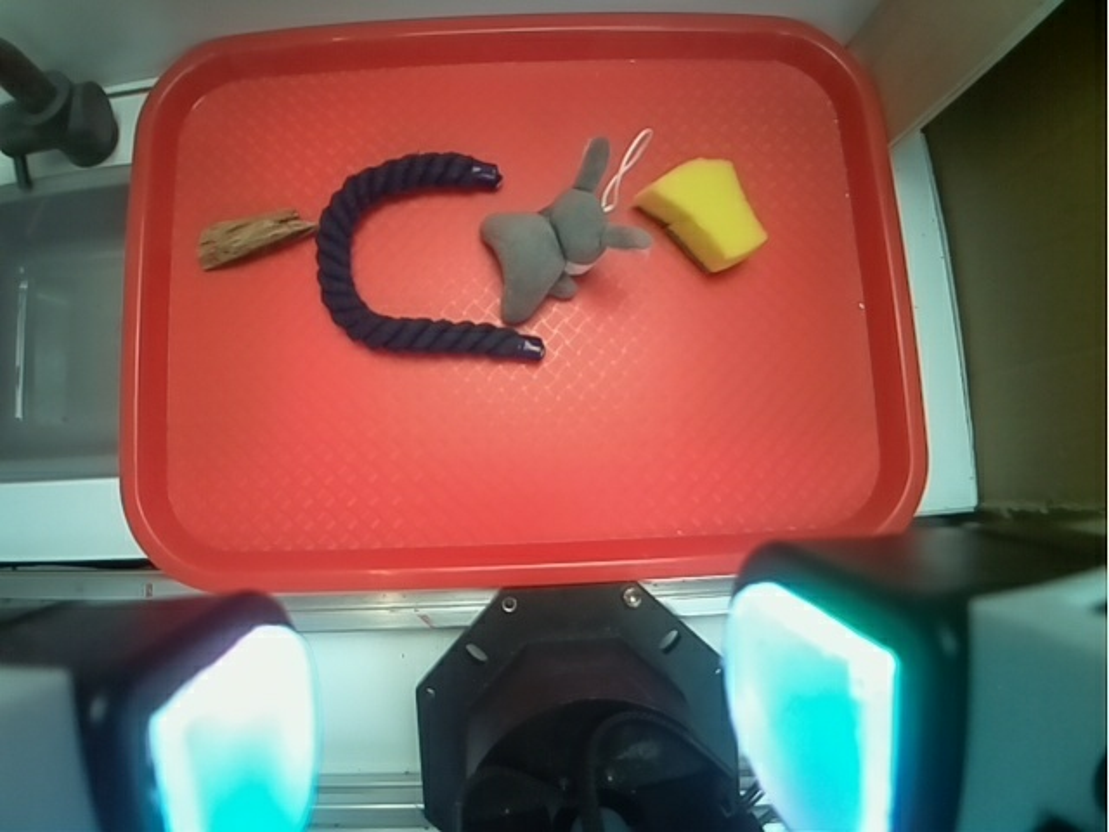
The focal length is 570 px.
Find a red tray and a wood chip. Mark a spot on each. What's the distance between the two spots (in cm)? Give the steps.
Red tray: pixel (518, 505), depth ≈ 28.9 cm
Wood chip: pixel (253, 240), depth ≈ 28.6 cm
Offset across the image ≈ 19.1 cm
Depth offset = 28.9 - 28.6 = 0.3 cm
Distance = √(offset across the image² + depth offset²) = √(19.1² + 0.3²) = 19.1 cm
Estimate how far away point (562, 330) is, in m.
0.295
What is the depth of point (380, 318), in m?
0.286
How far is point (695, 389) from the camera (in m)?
0.294
